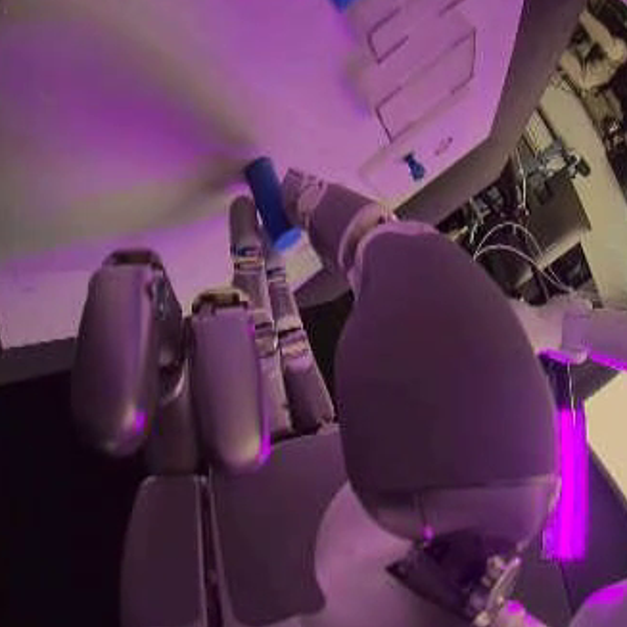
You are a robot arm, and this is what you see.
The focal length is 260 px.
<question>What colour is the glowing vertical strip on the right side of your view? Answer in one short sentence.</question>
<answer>The glowing strip is bright purple-magenta.</answer>
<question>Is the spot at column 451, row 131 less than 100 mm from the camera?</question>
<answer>no</answer>
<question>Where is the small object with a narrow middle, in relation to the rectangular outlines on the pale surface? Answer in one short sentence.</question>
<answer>It is on the pale surface, next to the rectangular outlines.</answer>
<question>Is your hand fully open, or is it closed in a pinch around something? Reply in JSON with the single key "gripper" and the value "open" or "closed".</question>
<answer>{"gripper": "closed"}</answer>
